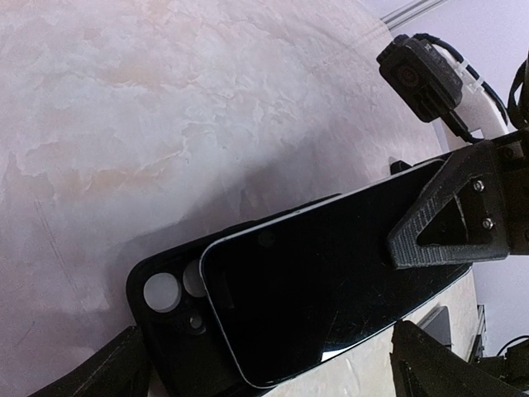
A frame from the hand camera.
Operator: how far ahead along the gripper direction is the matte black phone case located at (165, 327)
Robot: Approx. 8 millimetres
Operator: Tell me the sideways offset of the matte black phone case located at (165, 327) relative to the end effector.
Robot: Left: 40 millimetres
